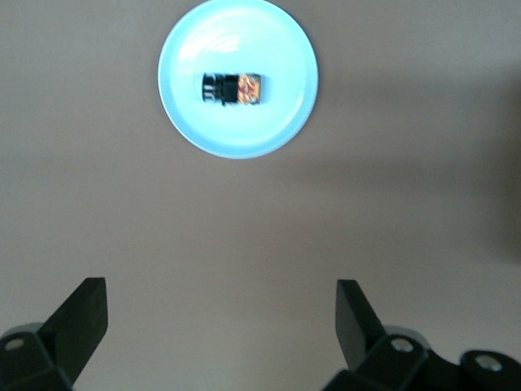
how far to the blue plate at (233,33) from the fingertips
A rough figure will do.
Answer: about 355 millimetres
